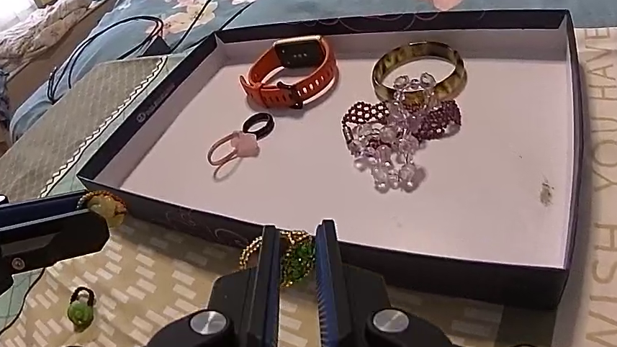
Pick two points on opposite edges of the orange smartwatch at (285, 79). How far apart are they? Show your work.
True size ~ 6.9 cm
Edges: (260, 105), (325, 40)
Size in pixels = sqrt((325 - 260)**2 + (105 - 40)**2) = 92 px
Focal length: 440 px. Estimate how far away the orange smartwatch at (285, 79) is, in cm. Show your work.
Distance = focal length * true size / size in pixels = 440 * 6.9 / 92 = 33.0 cm
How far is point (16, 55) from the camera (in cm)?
189.0
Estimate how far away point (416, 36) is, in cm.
30.1
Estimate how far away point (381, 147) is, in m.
0.246
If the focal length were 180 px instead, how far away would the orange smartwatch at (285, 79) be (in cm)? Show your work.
Distance = focal length * true size / size in pixels = 180 * 6.9 / 92 = 13.5 cm
